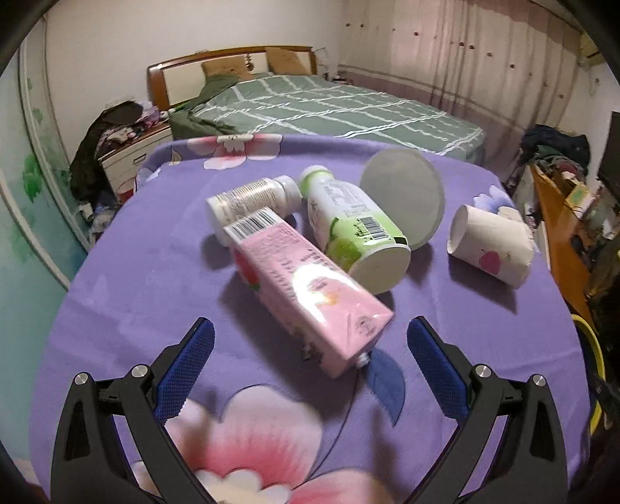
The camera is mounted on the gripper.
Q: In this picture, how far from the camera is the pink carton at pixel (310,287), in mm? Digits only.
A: 130
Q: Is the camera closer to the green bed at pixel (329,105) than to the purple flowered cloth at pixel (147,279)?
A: nope
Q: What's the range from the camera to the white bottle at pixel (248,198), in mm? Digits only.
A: 201
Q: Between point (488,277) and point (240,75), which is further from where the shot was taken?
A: point (240,75)
